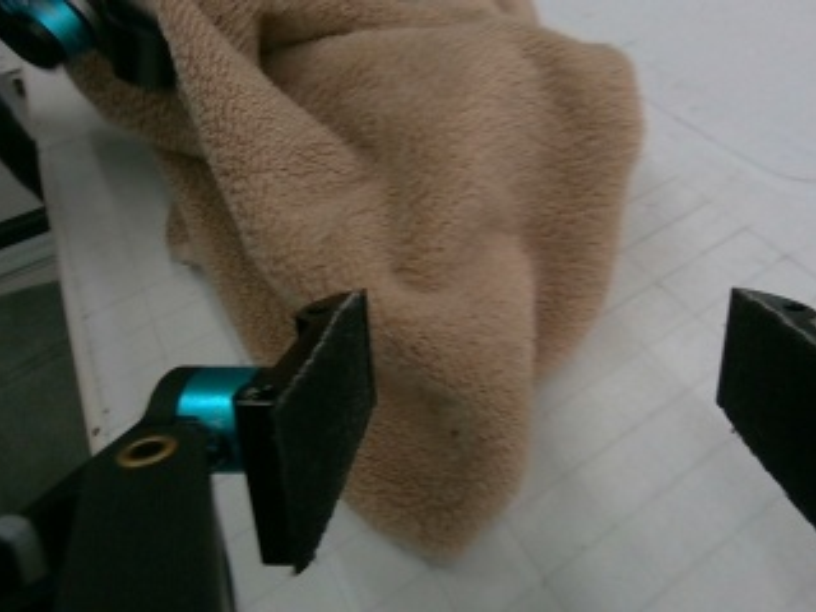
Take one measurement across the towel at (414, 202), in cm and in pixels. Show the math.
Real span: about 15.2 cm
Edges: (235, 326), (623, 58)
Span in pixels = sqrt((623 - 235)^2 + (326 - 58)^2) = 472 px
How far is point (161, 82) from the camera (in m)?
0.165
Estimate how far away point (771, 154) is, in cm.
24.5
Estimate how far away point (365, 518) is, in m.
0.157
